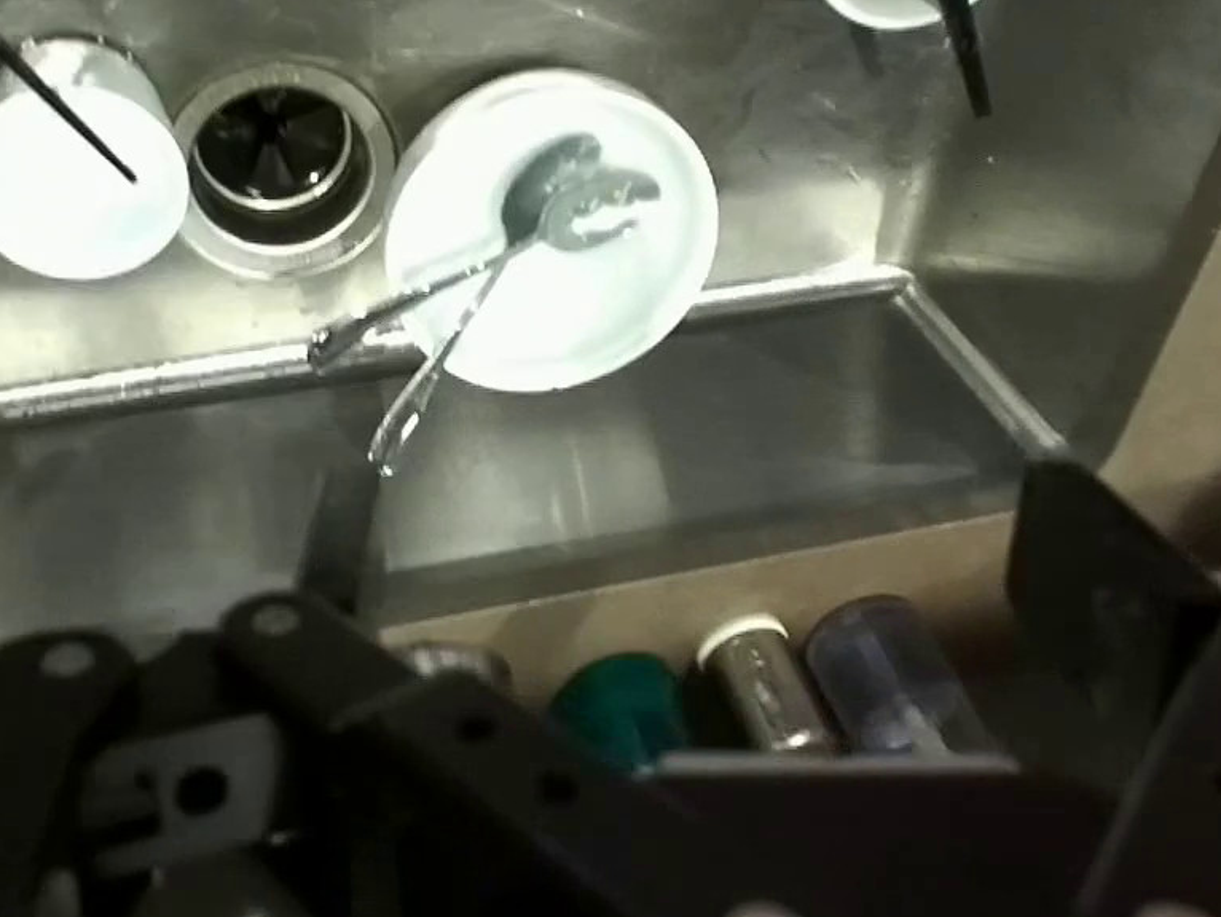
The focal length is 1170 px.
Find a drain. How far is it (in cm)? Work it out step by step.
Position in the image: (282, 131)
Endpoints: (278, 62), (294, 275)
Size in pixels = sqrt((294 - 278)**2 + (275 - 62)**2) = 214 px
Physical size ~ 11.6 cm
Distance from the camera = focal length * physical size / size in pixels = 1170 * 11.6 / 214 = 63.4 cm
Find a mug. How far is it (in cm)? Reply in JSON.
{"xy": [77, 227], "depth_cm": 53.9}
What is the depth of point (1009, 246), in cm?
63.5
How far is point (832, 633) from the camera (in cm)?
58.6
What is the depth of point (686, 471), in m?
0.625
